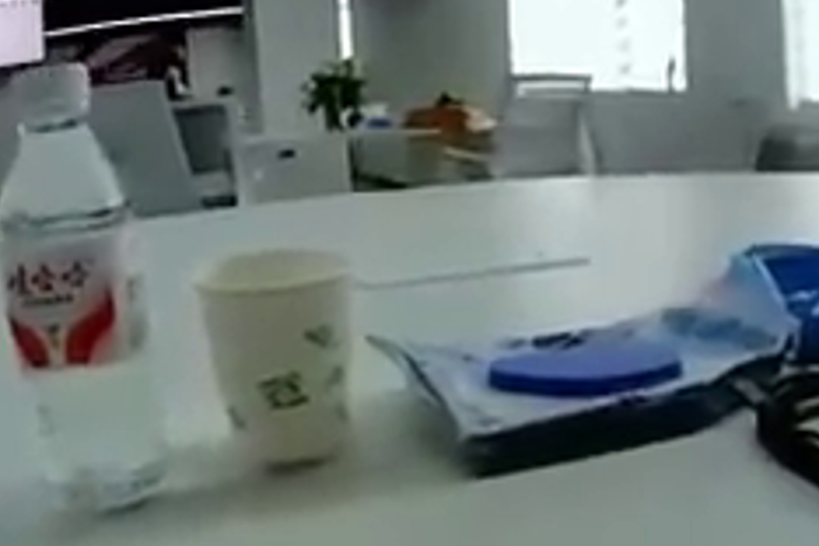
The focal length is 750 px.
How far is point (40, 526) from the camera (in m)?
0.278
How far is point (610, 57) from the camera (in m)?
3.626
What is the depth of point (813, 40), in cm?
236.6
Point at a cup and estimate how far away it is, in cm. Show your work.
Position in the image: (274, 306)
Edge pixels: (211, 357), (348, 357)
Size in pixels = 348 - 211 = 137 px
True size ≈ 5.6 cm
Depth = focal length * true size / size in pixels = 750 * 5.6 / 137 = 30.7 cm
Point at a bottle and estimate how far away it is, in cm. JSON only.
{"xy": [75, 295], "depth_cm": 25.3}
